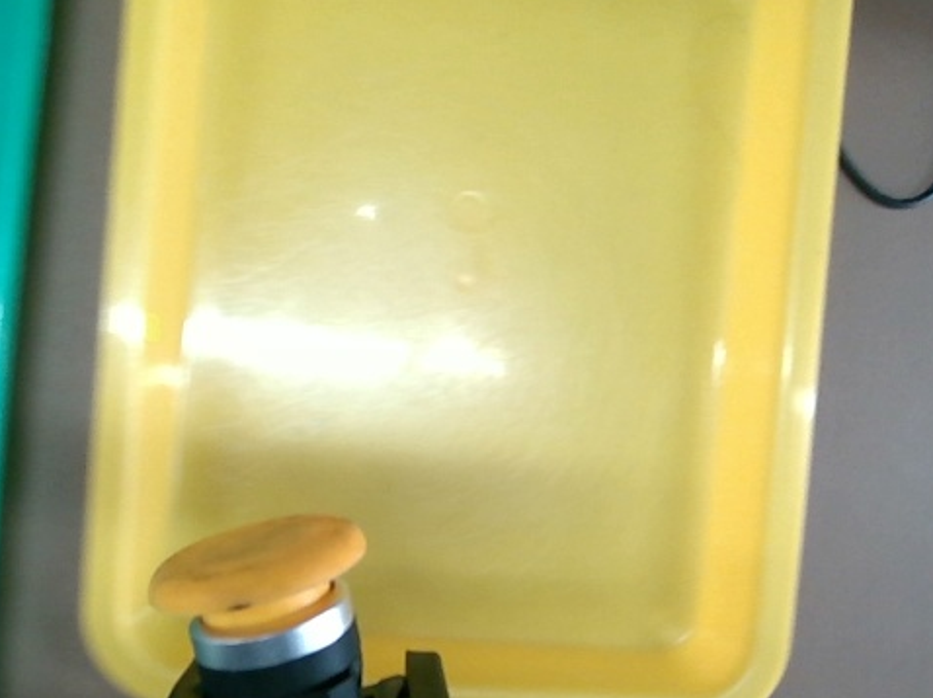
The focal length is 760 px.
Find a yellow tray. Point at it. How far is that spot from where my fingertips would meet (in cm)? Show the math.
Where the fingertips would meet: at (322, 697), depth ≈ 16.4 cm
Yellow tray: at (473, 223), depth ≈ 30.2 cm
Forward = object depth - fingertip depth = 30.2 - 16.4 = 13.8 cm
Right of the fingertips ≈ 5.1 cm
Down from the fingertips ≈ -13.9 cm
Straight-line distance = √(forward² + right² + down²) = √(13.8² + 5.1² + (-13.9)²) = 20.2 cm
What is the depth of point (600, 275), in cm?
30.6
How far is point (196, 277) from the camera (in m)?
0.294
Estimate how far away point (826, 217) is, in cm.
28.2
